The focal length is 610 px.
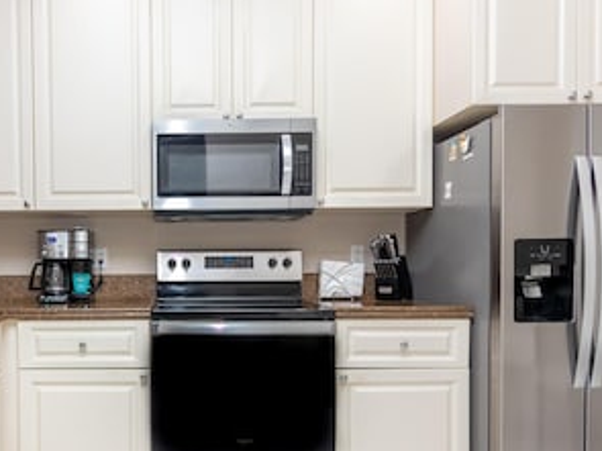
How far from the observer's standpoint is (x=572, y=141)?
238 centimetres

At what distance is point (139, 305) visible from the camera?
2666mm

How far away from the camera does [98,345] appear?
2228 mm

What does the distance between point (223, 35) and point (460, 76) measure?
96cm

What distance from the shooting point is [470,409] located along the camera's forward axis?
247cm

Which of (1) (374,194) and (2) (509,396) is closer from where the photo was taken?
(2) (509,396)

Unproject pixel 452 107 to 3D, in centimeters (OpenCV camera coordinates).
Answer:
(56, -46, 266)

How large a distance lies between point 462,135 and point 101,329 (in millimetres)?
1587

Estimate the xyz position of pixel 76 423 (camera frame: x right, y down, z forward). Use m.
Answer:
(-0.86, 0.76, 2.18)

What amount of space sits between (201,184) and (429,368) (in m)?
1.15

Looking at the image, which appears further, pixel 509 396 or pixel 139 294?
pixel 139 294

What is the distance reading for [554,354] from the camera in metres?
2.33

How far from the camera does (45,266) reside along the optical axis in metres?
2.54

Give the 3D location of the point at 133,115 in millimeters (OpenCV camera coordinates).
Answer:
(-720, -470, 2570)

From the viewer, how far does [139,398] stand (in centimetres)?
225

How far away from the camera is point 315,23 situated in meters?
2.75

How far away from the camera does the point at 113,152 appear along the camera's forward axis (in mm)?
2546

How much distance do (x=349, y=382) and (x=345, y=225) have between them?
866 mm

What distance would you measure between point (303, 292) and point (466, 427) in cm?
89

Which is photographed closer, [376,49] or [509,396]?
[509,396]

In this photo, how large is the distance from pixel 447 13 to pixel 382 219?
906mm
